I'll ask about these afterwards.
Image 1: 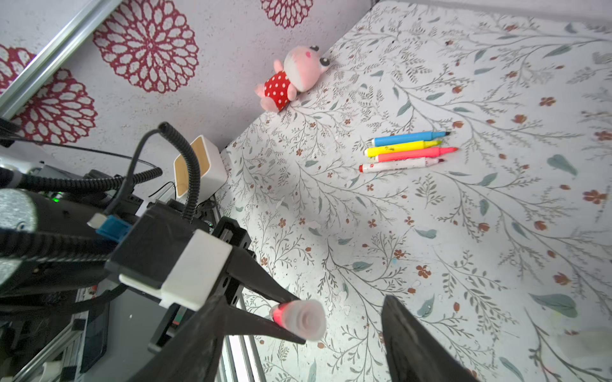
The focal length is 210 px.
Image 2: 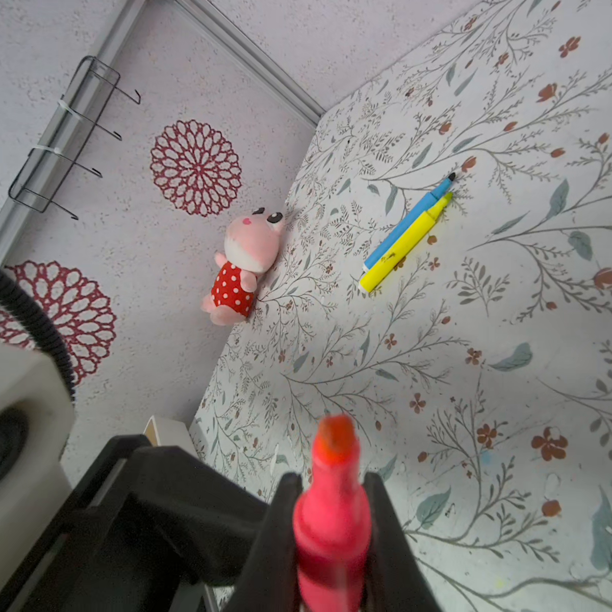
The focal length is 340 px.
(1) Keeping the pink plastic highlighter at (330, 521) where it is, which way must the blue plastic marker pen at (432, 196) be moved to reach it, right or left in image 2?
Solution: left
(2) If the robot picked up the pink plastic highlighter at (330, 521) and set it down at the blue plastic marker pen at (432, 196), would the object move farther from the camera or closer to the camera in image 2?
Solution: farther
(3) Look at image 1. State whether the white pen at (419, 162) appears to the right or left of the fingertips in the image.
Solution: right
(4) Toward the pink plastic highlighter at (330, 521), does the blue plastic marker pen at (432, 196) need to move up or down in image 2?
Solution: down
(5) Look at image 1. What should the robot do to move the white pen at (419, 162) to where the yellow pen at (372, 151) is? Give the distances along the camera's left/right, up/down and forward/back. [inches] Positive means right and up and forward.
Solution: (-2.3, +0.9, +1.9)
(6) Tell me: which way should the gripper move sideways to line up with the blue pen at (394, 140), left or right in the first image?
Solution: right
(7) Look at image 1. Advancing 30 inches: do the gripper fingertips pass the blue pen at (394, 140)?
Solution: yes
